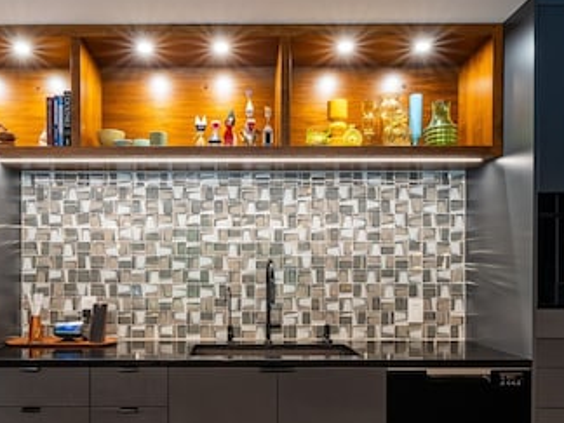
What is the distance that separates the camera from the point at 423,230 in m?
3.57

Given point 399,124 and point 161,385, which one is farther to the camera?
point 399,124

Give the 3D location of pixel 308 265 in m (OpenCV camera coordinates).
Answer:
(0.14, 0.30, 3.52)

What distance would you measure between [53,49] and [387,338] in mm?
2299

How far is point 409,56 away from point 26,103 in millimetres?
2052

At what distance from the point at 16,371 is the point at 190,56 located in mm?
1776

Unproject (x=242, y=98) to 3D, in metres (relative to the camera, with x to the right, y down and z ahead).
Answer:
(-0.22, -0.60, 3.51)

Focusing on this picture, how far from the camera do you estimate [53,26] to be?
3093mm

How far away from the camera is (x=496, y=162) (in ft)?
10.7

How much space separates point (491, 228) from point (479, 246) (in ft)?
0.55

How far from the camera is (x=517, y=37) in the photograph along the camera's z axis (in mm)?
3114

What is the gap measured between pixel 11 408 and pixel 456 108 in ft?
8.87

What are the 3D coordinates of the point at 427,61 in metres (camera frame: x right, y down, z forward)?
(0.76, -0.78, 3.56)

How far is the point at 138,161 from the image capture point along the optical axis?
10.4 feet

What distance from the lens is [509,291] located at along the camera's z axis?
3.08m

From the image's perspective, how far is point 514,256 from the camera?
304 cm

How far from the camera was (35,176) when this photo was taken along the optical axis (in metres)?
3.46

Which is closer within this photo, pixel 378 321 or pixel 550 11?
pixel 550 11

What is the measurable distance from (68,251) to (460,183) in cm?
216

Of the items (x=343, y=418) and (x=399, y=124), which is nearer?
(x=343, y=418)

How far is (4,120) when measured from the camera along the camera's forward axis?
3.44m
